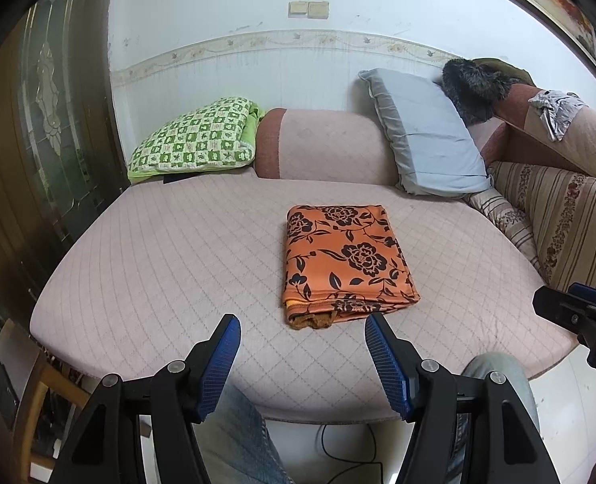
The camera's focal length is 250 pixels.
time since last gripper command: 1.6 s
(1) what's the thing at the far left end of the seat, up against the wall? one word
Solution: pillow
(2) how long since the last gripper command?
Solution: The last gripper command was 1.6 s ago.
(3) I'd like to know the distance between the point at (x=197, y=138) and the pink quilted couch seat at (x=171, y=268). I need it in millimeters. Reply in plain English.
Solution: ~548 mm
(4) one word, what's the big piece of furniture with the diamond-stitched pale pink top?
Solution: couch
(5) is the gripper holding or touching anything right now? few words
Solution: nothing, jaws are empty
